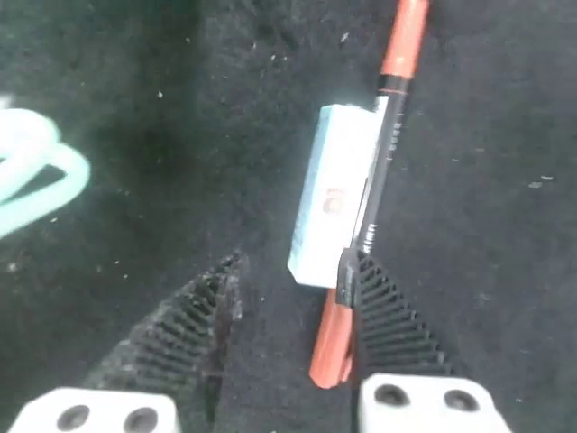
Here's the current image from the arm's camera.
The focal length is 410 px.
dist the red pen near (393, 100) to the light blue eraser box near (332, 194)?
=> Just about 38 millimetres.
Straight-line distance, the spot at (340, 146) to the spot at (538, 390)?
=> Roughly 142 millimetres in a straight line.
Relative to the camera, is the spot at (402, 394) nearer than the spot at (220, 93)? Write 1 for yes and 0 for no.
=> 1
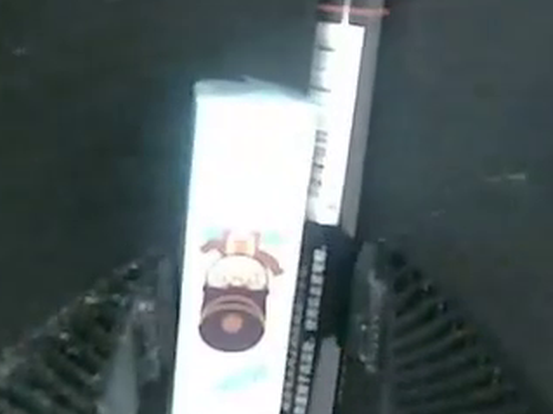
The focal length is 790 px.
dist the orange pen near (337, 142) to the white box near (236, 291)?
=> Just about 26 millimetres.
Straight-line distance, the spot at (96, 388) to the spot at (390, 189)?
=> Roughly 54 millimetres in a straight line.
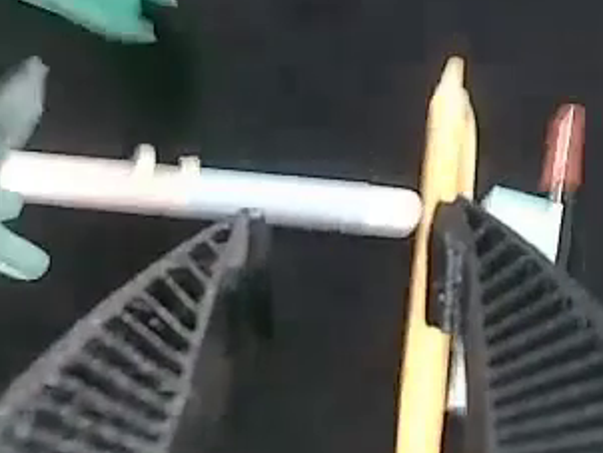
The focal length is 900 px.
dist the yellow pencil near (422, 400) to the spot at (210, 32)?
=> Just about 126 millimetres.
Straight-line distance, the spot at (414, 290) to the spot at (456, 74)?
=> Roughly 69 millimetres in a straight line.
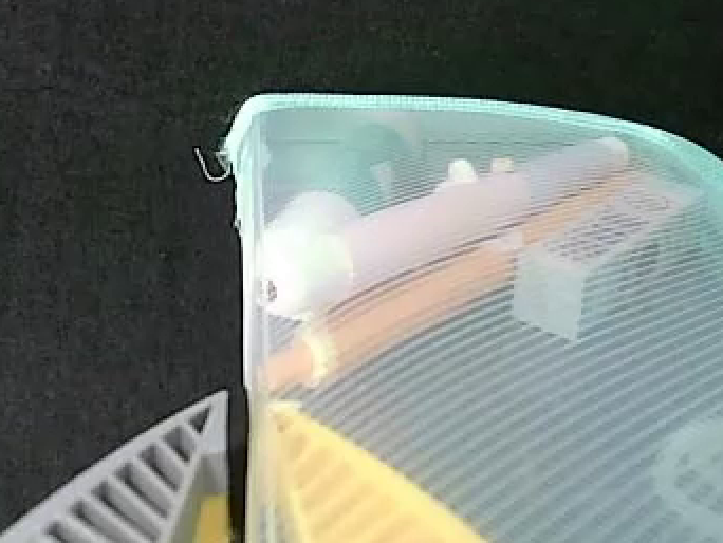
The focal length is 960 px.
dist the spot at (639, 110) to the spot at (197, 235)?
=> Just about 113 millimetres.
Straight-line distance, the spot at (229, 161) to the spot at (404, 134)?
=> Roughly 48 millimetres in a straight line.
